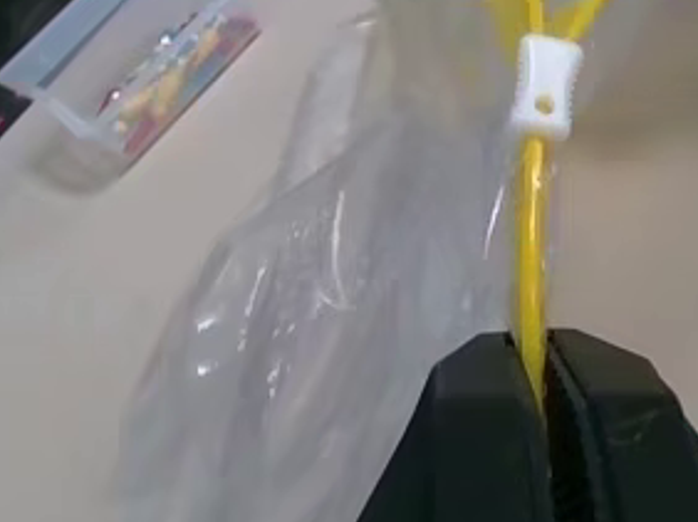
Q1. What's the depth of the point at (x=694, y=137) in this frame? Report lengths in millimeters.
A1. 208

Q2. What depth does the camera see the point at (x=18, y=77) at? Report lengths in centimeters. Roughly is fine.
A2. 49

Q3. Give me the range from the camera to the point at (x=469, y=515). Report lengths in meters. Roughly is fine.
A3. 0.07

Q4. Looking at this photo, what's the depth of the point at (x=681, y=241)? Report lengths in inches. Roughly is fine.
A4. 8

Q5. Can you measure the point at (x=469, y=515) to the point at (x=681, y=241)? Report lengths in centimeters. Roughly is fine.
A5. 14

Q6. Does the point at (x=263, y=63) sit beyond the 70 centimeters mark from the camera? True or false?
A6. false

